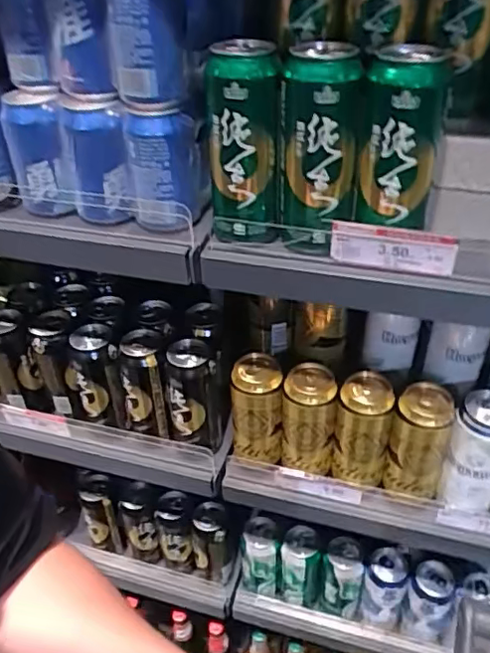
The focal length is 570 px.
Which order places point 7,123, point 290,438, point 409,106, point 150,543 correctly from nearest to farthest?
1. point 409,106
2. point 7,123
3. point 290,438
4. point 150,543

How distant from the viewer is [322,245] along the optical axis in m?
0.511

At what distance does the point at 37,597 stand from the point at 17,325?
1.579 ft

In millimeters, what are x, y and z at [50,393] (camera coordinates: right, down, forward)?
(-280, 96, 815)

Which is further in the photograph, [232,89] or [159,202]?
[159,202]

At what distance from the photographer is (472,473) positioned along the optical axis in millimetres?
638

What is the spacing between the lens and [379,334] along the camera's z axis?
679 millimetres

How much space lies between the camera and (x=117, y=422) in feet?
2.614

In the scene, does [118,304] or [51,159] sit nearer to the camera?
[51,159]

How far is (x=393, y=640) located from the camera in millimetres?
899

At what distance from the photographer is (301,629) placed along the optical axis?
953mm

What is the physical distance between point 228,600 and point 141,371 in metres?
0.501

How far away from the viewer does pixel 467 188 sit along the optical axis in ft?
1.669

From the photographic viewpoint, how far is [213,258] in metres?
0.546

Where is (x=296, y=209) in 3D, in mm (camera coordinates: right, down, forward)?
(45, -103, 500)

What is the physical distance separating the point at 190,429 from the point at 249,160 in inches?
15.34

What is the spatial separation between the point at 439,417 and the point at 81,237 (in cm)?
42.3

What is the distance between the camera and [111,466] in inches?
32.00

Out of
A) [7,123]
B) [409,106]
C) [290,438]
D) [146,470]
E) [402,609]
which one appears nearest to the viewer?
[409,106]

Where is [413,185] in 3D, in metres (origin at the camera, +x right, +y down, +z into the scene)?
(0.134, -0.112, 0.452)

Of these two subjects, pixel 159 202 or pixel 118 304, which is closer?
pixel 159 202

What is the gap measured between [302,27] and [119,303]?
44.2cm

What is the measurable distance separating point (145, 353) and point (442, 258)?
38.6 cm
